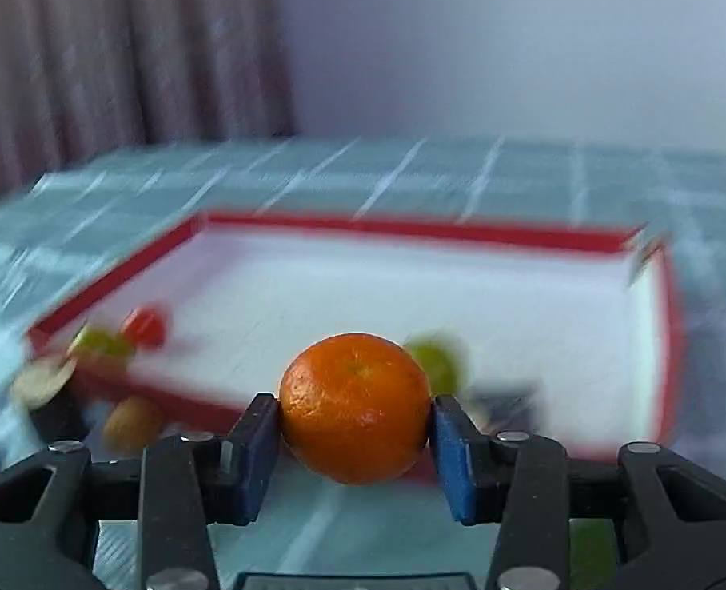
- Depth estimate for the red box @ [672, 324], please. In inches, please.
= 9.9
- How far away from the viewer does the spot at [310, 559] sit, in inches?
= 7.9
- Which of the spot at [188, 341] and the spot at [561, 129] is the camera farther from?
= spot at [561, 129]
